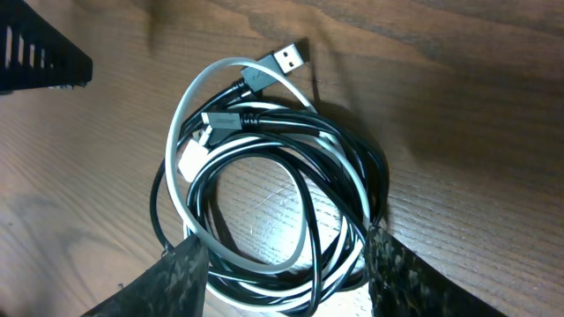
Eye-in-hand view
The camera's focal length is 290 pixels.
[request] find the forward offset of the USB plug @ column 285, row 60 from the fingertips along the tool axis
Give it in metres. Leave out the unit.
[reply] 0.088
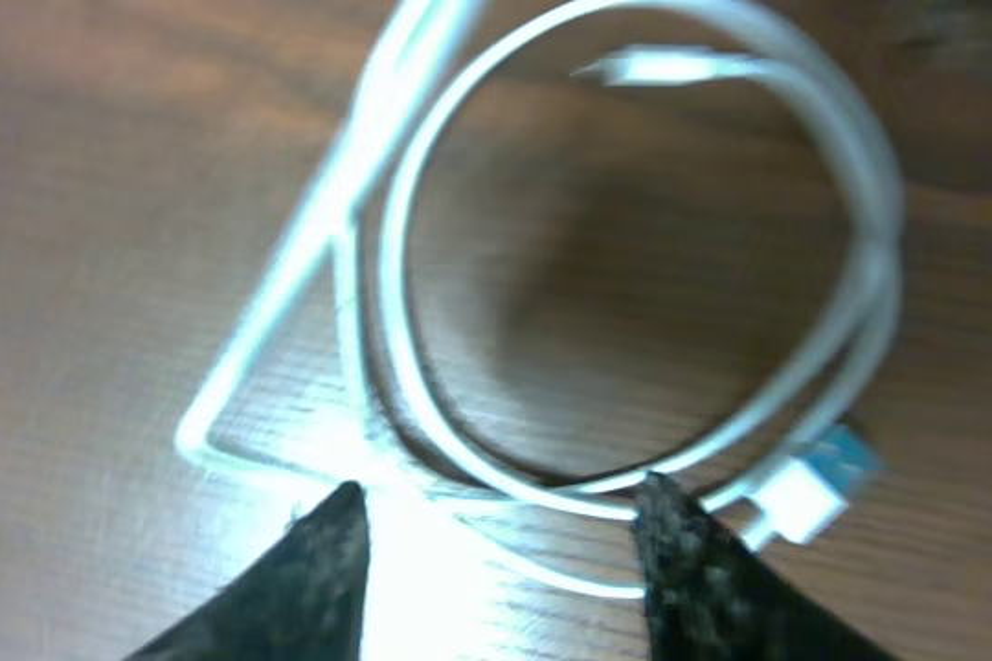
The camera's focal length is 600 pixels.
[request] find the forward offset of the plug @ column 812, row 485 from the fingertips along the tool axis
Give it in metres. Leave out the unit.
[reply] 0.039
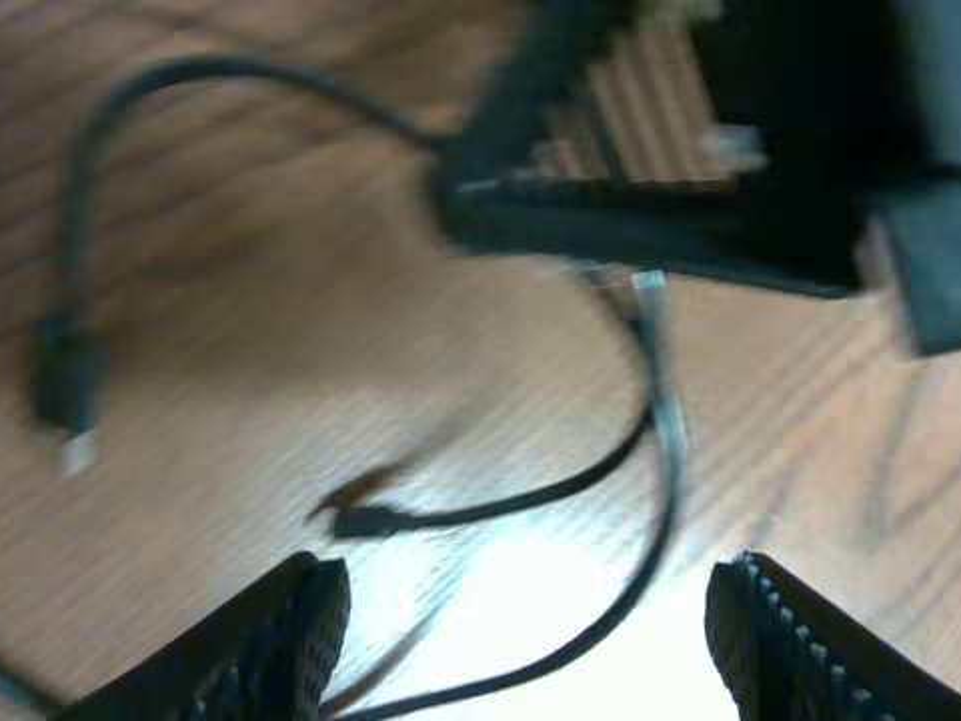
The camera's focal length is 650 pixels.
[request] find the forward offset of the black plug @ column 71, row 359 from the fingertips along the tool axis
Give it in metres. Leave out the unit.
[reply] 0.088
